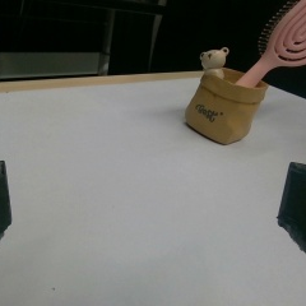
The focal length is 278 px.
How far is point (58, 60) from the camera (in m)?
1.778
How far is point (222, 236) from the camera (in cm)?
21.7
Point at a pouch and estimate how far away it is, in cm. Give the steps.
Pixel: (223, 109)
Endpoints: (199, 85), (256, 110)
Apparent span = √((256 − 199)² + (110 − 85)²) = 62 px
Actual span ≈ 7.5 cm
Distance = focal length × actual span / apparent span = 278 × 7.5 / 62 = 33.6 cm
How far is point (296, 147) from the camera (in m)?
0.390
